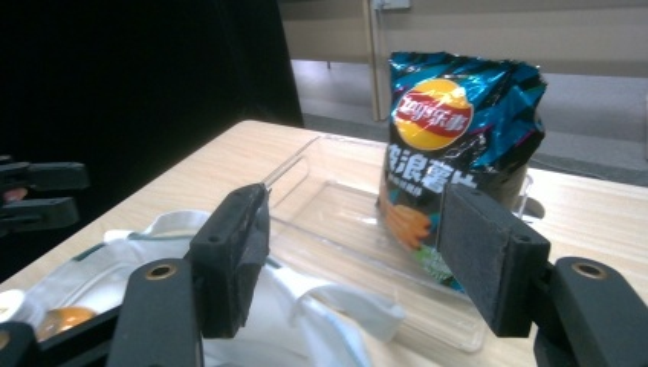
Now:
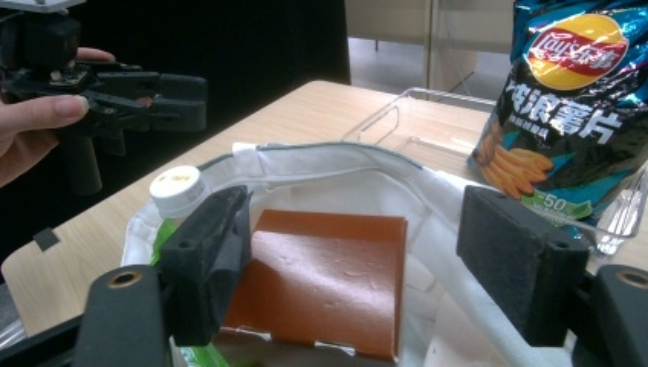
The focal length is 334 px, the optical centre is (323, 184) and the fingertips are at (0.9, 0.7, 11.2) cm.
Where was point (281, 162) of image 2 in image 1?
[154, 251]
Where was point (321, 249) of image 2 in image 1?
out of view
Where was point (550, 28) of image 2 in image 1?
[411, 90]
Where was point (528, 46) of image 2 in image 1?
[395, 106]
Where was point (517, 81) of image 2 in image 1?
[390, 141]
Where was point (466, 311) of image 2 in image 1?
out of view
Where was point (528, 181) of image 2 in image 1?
[414, 236]
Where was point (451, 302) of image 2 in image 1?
out of view
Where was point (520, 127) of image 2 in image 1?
[397, 186]
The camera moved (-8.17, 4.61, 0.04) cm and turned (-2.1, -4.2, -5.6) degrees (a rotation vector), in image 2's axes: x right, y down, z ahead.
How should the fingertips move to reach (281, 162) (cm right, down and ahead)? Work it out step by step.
In image 1: (154, 251)
Lens distortion: small
Without the rotation = (154, 251) rotated by (2.1, 4.2, 5.6) degrees = (180, 221)
Parallax in x = 180 - 281 = -101 px
Pixels from centre = 180 - 323 = -143 px
Depth = (focal length * move right - pixels from centre * move ahead) / parallax = (334 * (-8.17) - (-143) * 0.04) / (-101) = (-2728.78 - (-5.72)) / (-101) = -2723.06 / (-101) = 27.0 cm
Right of the camera = (x - centre x) * depth / focal length = (281 - 323) * 27.0 / 334 = -3.4 cm
Down from the camera = (y - centre y) * depth / focal length = (162 - 184) * 27.0 / 334 = -1.8 cm
Offset = (right, down, depth) - fingertips = (-3.4, -1.8, 27.0) - (0.9, 0.7, 11.2) = (-4.3, -2.5, 15.8) cm
Between the fingers? no
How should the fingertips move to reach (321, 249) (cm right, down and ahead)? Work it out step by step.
In image 1: out of view, so can't triangulate
Estimated depth ≈ 9.2 cm
Right of the camera = (x - centre x) * depth / focal length = (321 - 323) * 9.2 / 334 = -0.1 cm
Down from the camera = (y - centre y) * depth / focal length = (249 - 184) * 9.2 / 334 = 1.8 cm
Offset = (right, down, depth) - fingertips = (-0.1, 1.8, 9.2) - (0.9, 0.7, 11.2) = (-1.0, 1.1, -2.0) cm
Between the fingers? yes
